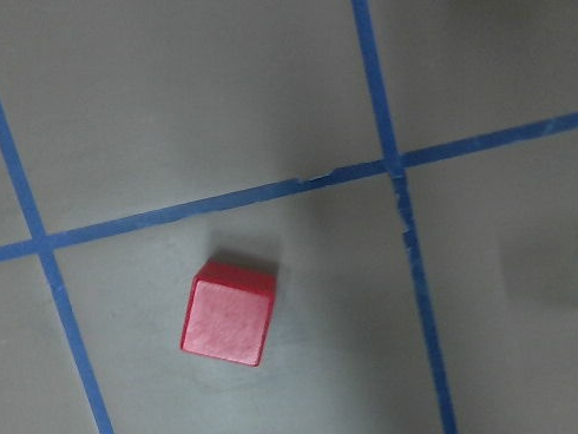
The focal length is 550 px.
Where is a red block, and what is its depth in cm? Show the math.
Position in the image: (228, 315)
Endpoints: (189, 299), (271, 316)
Span in the image = √((271 - 189)² + (316 - 299)²) = 84 px
True span ≈ 4.3 cm
Distance = focal length · true span / span in the image = 550 · 4.3 / 84 = 28.2 cm
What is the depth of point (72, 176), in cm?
29.4
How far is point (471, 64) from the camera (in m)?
0.287
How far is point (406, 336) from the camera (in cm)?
31.5
